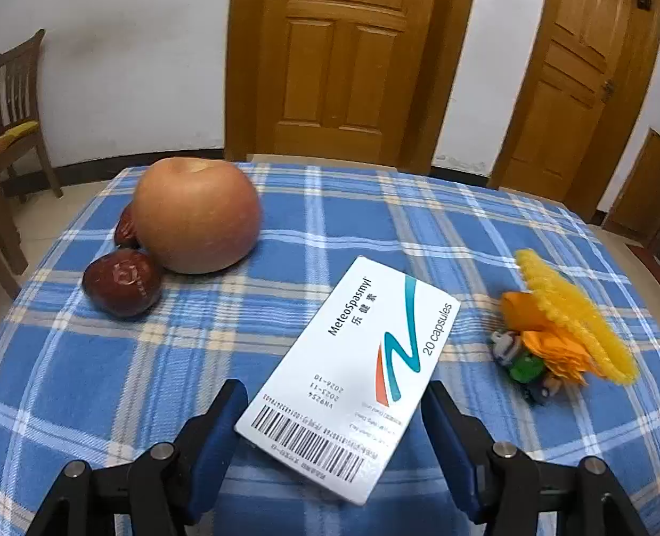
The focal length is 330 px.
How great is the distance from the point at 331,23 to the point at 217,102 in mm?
639

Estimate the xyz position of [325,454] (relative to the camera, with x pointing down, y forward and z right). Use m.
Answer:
(0.056, 0.087, -0.002)

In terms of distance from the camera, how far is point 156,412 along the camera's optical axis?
117 mm

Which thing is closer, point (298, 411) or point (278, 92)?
point (298, 411)

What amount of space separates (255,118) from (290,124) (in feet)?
0.596

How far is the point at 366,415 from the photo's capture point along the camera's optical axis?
95mm

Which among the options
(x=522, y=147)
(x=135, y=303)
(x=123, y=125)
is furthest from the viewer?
(x=522, y=147)

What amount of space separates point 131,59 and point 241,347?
1525mm

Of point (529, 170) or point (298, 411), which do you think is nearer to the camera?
point (298, 411)

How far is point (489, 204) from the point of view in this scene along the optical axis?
29.4 centimetres

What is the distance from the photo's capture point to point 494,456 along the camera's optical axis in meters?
0.066

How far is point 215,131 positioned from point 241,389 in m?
1.471

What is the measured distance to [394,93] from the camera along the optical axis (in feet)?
4.775

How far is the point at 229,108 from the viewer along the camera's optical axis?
4.166 ft

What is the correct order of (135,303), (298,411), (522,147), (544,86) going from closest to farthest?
(298,411) → (135,303) → (544,86) → (522,147)

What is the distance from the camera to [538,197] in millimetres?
1845

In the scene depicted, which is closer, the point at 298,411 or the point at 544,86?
the point at 298,411

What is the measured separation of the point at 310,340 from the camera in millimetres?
113

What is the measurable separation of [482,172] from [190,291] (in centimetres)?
171.0

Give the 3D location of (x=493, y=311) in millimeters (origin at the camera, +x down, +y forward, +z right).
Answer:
(26, 185, 101)

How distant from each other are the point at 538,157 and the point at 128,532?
2259 millimetres

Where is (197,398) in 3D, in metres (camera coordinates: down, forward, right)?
(0.055, 0.126, -0.058)

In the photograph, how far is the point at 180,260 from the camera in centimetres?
16.0
